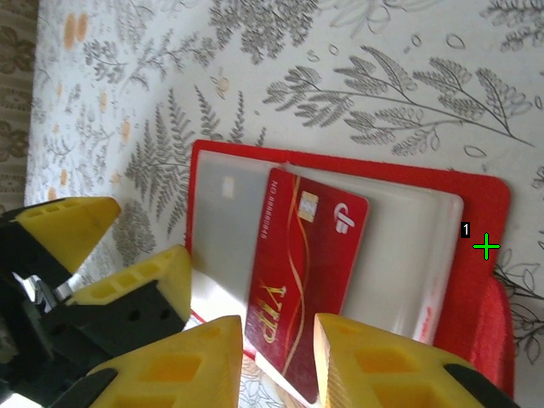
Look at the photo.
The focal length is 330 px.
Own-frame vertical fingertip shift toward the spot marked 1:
Up
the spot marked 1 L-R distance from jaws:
Right by 0.06 meters
